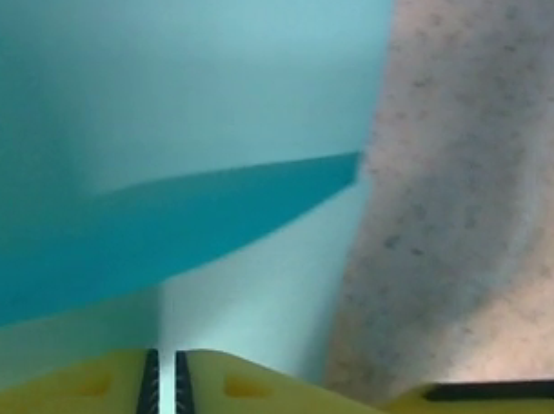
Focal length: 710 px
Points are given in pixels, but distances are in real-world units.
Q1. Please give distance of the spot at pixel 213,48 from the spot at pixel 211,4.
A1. Just about 6 millimeters.

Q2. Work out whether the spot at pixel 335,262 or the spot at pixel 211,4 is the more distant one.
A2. The spot at pixel 335,262.

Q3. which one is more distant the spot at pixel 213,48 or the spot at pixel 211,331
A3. The spot at pixel 211,331, it's more distant.

